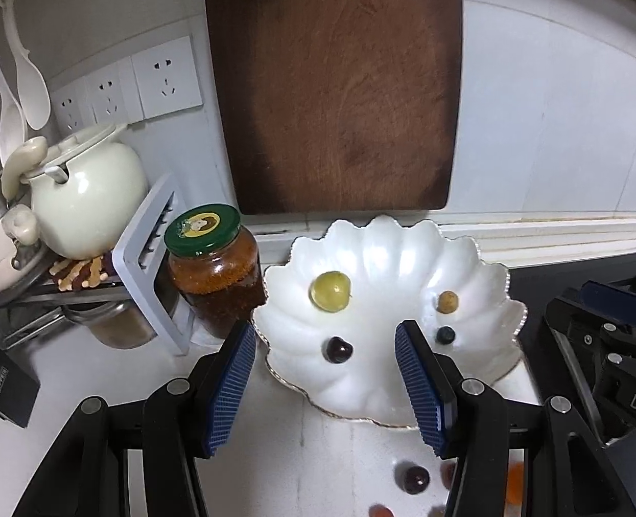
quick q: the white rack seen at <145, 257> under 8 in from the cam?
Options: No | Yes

No

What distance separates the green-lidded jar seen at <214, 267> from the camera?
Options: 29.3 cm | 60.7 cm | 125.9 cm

29.3 cm

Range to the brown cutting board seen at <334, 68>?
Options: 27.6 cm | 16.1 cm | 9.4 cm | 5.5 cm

27.6 cm

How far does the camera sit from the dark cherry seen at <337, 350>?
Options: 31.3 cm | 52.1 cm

31.3 cm

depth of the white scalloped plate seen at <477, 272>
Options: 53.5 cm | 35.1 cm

35.1 cm

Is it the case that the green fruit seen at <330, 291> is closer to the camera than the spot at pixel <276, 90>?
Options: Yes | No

No

